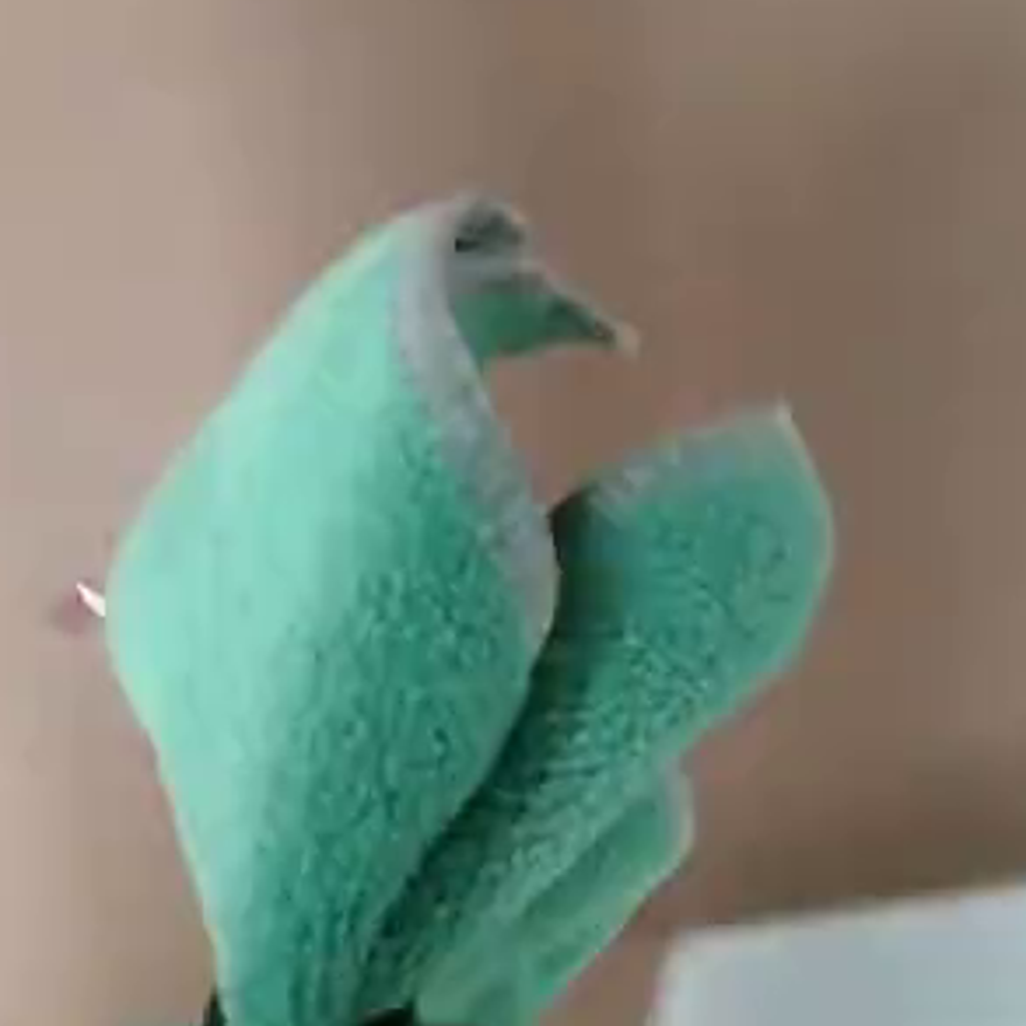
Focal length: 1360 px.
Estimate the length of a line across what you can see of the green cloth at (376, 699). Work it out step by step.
True size: about 6.5 cm
Edge pixels: (142, 516), (636, 902)
Size in the image = sqrt((636 - 142)^2 + (902 - 516)^2) = 627 px
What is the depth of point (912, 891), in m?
0.411
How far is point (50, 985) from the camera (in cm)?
48.5
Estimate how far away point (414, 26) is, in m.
0.381
